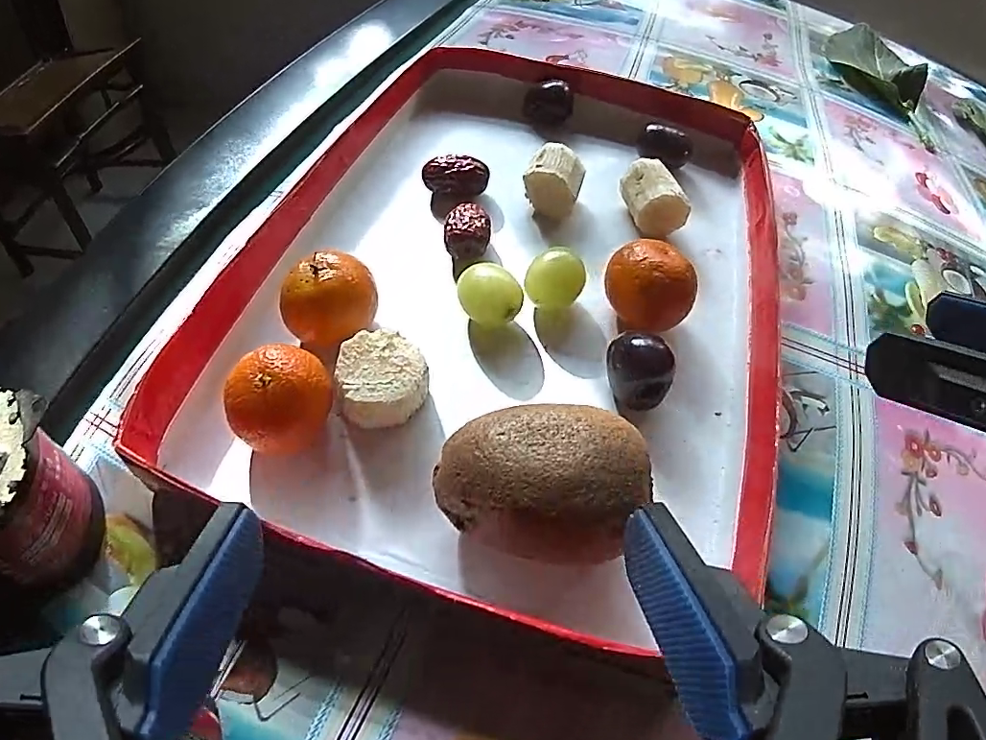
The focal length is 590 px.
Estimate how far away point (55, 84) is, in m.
1.036
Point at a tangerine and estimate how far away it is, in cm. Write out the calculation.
Pixel: (276, 393)
Edge pixels: (223, 398), (332, 398)
Span in pixels = 332 - 223 = 109 px
True span ≈ 3.6 cm
Depth = focal length * true span / span in pixels = 590 * 3.6 / 109 = 19.5 cm
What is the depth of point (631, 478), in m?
0.151
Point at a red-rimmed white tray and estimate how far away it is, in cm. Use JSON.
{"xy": [356, 498], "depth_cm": 18.9}
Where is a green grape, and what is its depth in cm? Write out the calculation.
Pixel: (489, 295)
Edge pixels: (465, 270), (512, 318)
Span in pixels = sqrt((512 - 465)^2 + (318 - 270)^2) = 67 px
True span ≈ 2.5 cm
Depth = focal length * true span / span in pixels = 590 * 2.5 / 67 = 22.0 cm
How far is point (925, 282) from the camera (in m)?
0.253
